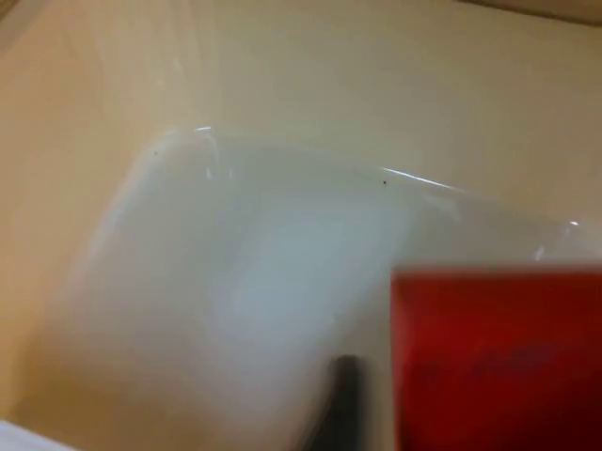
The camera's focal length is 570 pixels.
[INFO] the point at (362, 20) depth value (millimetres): 282
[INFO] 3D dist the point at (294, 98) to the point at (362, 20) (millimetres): 73
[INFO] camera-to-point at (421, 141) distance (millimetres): 336
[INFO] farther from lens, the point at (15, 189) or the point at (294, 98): point at (294, 98)
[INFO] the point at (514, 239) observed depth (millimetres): 349
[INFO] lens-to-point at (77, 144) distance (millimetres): 310
